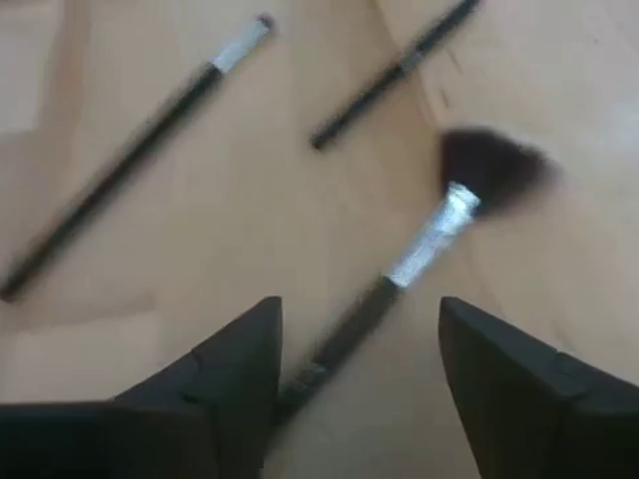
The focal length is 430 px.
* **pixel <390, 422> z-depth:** 105 millimeters.
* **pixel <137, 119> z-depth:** 158 millimeters.
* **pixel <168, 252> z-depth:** 131 millimeters.
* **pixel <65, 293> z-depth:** 125 millimeters.
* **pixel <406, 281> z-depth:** 123 millimeters.
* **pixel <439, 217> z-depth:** 134 millimeters.
